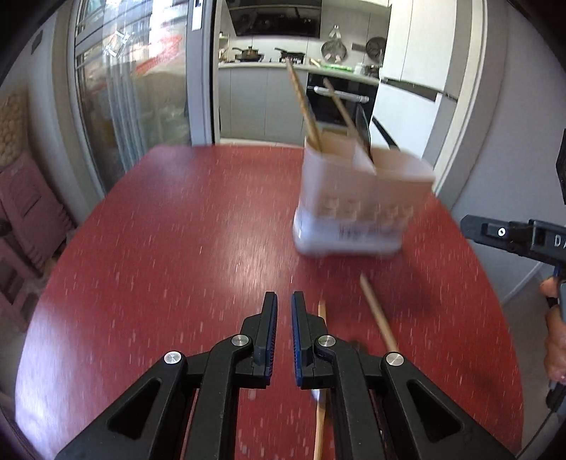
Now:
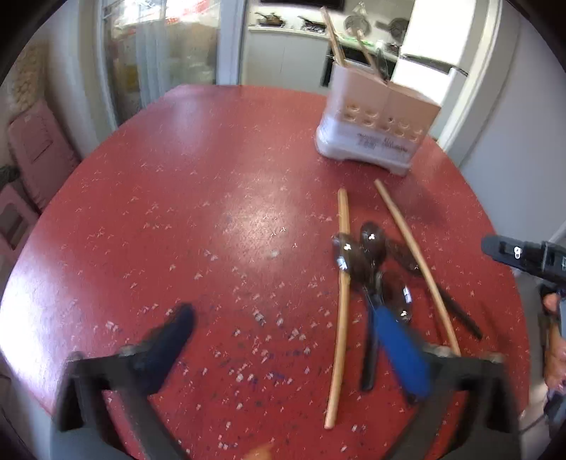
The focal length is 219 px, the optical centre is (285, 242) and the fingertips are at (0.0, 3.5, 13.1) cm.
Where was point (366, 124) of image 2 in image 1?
[347, 218]
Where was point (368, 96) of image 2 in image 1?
[347, 187]
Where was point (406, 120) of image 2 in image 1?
[395, 204]
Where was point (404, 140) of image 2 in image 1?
[393, 225]
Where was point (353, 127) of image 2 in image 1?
[333, 223]
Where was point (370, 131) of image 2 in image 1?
[352, 224]
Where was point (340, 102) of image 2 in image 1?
[315, 198]
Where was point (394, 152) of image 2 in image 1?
[382, 236]
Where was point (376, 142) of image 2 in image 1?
[360, 232]
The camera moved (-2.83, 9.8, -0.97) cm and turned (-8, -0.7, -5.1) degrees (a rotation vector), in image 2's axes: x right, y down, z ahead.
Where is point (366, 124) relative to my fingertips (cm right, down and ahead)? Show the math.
In image 1: (347, 218)
Lens distortion: too large to triangulate
Depth by eye ≈ 23.9 cm
Right of the camera ≈ 10.4 cm
Down from the camera ≈ -15.2 cm
From the fingertips = (right, down, depth) - fingertips = (10.4, -15.2, 23.9) - (0.0, 3.5, 13.1) = (10.4, -18.7, 10.8) cm
If I closed now, would that point be between the fingertips? no
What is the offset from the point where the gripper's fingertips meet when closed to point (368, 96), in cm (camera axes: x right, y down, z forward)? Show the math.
In image 1: (347, 187)
Lens distortion: too large to triangulate
Depth by eye ≈ 20.4 cm
Right of the camera ≈ 9.9 cm
Down from the camera ≈ -17.4 cm
From the fingertips = (right, down, depth) - fingertips = (9.9, -17.4, 20.4) - (0.0, 3.5, 13.1) = (9.9, -20.9, 7.3) cm
If I closed now, would that point be between the fingertips? no
